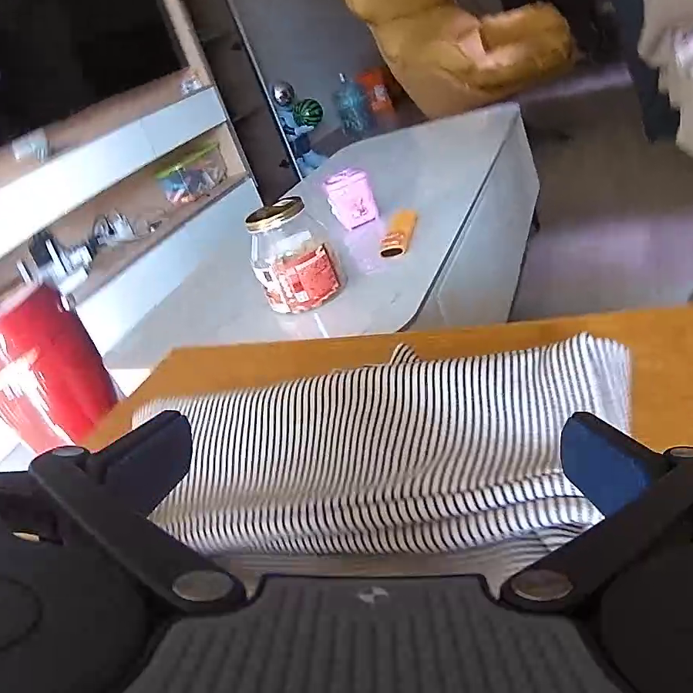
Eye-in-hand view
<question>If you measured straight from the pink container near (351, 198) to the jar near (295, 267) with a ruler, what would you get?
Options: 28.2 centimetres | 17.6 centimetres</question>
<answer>28.2 centimetres</answer>
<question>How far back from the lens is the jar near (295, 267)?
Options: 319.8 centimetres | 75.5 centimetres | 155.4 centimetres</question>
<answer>75.5 centimetres</answer>
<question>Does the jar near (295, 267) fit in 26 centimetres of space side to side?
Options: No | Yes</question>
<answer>Yes</answer>
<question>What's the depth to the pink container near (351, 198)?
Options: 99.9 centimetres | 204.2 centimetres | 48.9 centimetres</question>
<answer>99.9 centimetres</answer>
